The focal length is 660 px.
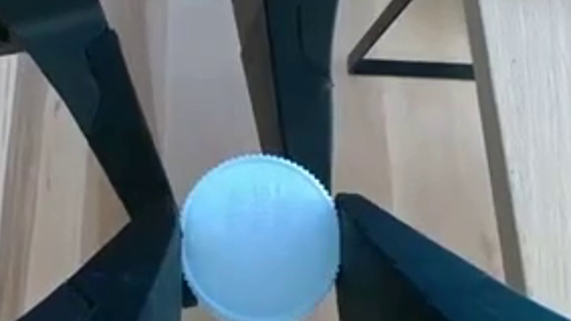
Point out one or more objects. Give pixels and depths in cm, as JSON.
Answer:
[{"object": "white cap", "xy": [259, 243], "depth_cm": 10.2}]

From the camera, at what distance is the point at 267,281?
10.2cm

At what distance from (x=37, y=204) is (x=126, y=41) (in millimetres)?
111

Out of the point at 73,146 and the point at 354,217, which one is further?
the point at 73,146

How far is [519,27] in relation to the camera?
268 millimetres

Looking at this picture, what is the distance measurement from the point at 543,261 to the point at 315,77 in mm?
152

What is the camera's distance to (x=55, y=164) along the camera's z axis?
35.1 centimetres

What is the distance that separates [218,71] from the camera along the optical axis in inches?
15.38

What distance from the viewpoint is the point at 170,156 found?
36.9 centimetres

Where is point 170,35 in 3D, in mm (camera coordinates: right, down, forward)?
(-71, -76, 389)

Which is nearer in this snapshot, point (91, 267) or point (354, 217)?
point (91, 267)

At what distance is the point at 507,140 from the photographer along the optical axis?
0.253 meters

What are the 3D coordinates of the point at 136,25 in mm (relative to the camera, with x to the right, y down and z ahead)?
(-92, -83, 386)

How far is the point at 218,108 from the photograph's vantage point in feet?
1.260

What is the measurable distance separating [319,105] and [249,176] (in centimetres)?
2.9

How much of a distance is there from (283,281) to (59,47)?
0.182 ft

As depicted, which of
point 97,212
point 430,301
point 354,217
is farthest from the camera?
point 97,212

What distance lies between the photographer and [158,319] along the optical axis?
77 mm
